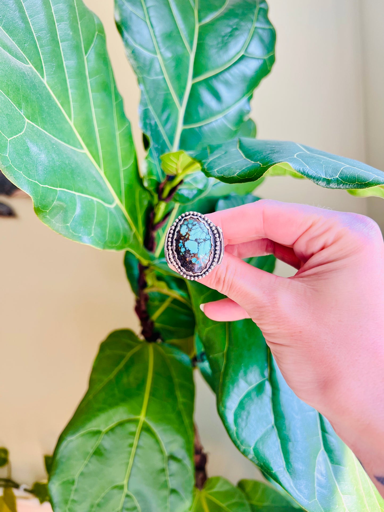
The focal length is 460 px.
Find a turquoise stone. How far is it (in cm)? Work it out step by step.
Pixel: (194, 245)
Endpoints: (191, 217), (196, 273)
Apparent span = √((196 - 191)² + (273 - 217)²) = 56 px
Physical span ≈ 2.3 cm
Distance = focal length × physical span / apparent span = 460 × 2.3 / 56 = 18.9 cm
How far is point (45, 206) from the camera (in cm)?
17.6
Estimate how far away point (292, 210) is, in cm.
21.0
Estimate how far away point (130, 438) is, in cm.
23.7
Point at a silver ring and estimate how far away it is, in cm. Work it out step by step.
Pixel: (193, 245)
Endpoints: (193, 211), (194, 280)
Apparent span = √((194 - 193)² + (280 - 211)²) = 69 px
Physical span ≈ 2.8 cm
Distance = focal length × physical span / apparent span = 460 × 2.8 / 69 = 18.7 cm
